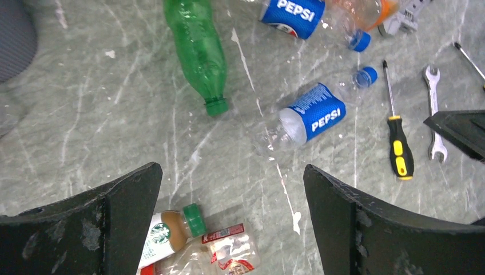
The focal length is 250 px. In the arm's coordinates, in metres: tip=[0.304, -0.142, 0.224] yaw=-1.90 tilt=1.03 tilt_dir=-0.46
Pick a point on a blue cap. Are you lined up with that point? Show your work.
Blue cap: pixel (359, 43)
Spot straight below the gripper: (206, 168)
Offset right in the picture ≈ 0.227 m
Offset up in the picture ≈ 0.194 m
Picture right, in the arm's axes = (cos(yaw), sin(yaw)) = (cos(-1.90), sin(-1.90)) = (-0.323, -0.946)
Picture up, in the arm's axes = (-sin(yaw), cos(yaw)) = (0.946, -0.323)
Move = offset right × picture right + offset up × picture up = 0.227 × (-0.323, -0.946) + 0.194 × (0.946, -0.323) = (0.110, -0.277) m
New position = tip + move = (0.304, -0.142) + (0.110, -0.277) = (0.414, -0.419) m
Length of the move = √(0.110² + (-0.277)²) = 0.298 m
Lined up (within 0.02 m)? 0.298 ≥ 0.02, so no
